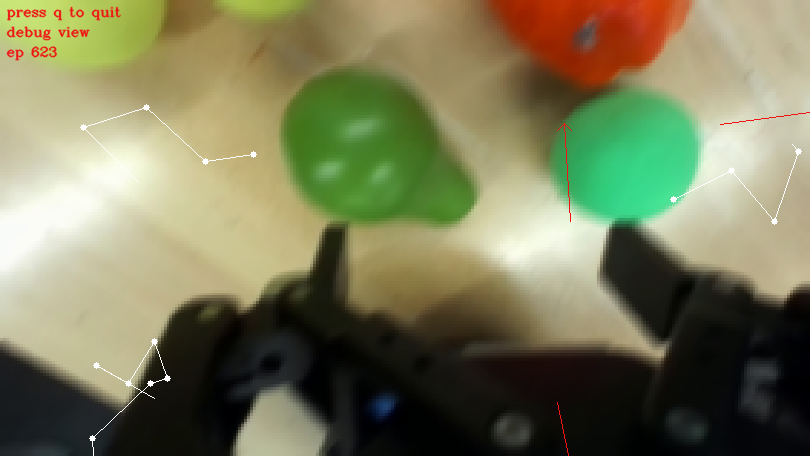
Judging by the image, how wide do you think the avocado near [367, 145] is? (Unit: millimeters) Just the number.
71
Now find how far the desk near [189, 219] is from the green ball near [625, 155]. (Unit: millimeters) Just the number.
213
